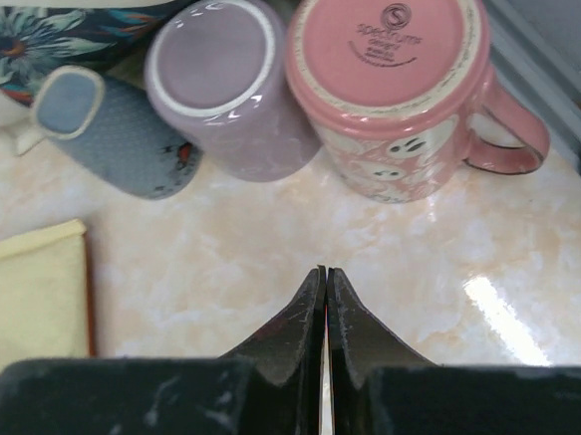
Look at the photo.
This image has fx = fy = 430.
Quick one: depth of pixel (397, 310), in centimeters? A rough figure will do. It's about 26 centimeters away.
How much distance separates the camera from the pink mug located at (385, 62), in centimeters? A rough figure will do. I'd estimate 17 centimeters.
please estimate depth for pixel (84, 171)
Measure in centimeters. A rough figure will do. It's roughly 35 centimeters from the lens.
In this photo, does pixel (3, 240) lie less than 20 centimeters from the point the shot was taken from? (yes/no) No.
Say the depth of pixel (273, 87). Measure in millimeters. 217 millimeters from the camera.
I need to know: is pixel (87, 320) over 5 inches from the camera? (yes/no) Yes.
